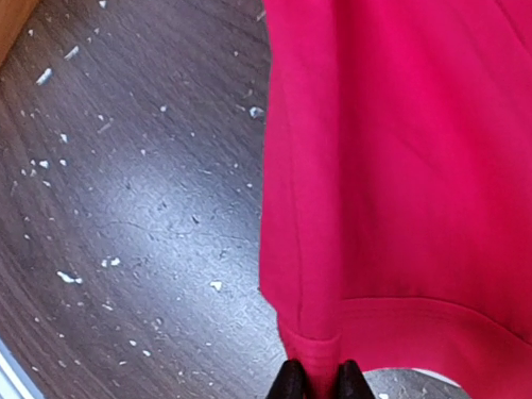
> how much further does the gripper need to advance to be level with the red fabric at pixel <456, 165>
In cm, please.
5.3 cm
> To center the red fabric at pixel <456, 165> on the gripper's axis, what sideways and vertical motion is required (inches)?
2.0 in to the right / 1.7 in up
